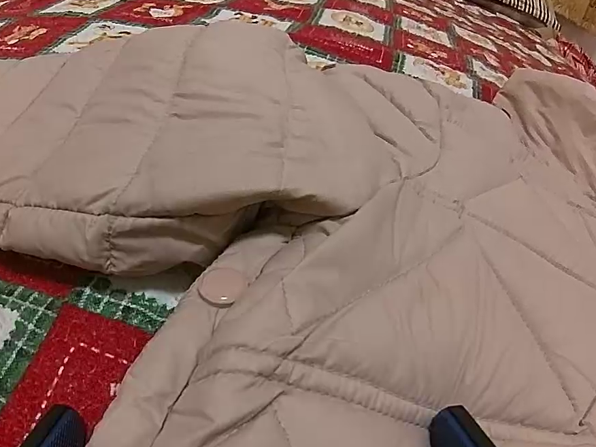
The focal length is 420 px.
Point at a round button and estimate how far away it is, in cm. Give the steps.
Pixel: (219, 286)
Endpoints: (206, 302), (235, 269)
Size in the image = sqrt((235 - 206)^2 + (302 - 269)^2) = 44 px
Real size ≈ 1.3 cm
Distance from the camera = focal length * real size / size in the image = 420 * 1.3 / 44 = 12.4 cm
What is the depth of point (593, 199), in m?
0.22
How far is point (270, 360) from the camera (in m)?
0.09
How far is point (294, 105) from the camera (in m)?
0.15
